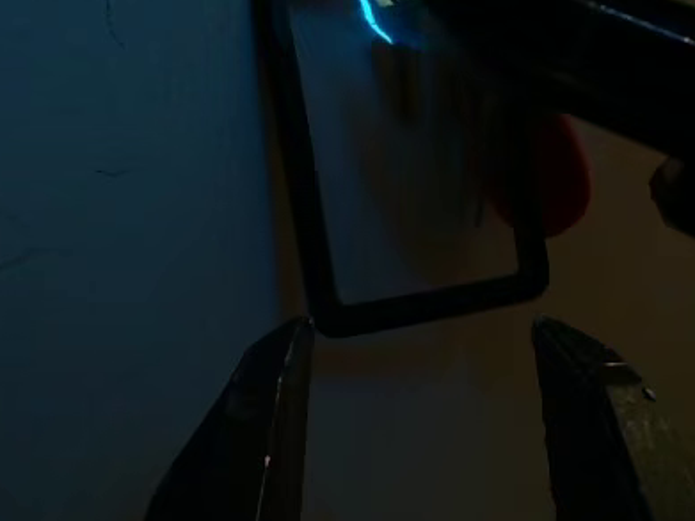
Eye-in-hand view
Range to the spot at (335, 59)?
192 millimetres
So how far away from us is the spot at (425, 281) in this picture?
222 millimetres
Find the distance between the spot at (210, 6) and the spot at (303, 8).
25 millimetres
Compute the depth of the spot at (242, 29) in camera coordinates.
178 millimetres
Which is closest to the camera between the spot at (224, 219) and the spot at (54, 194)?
the spot at (54, 194)
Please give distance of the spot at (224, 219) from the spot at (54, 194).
43 millimetres
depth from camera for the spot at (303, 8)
184 millimetres
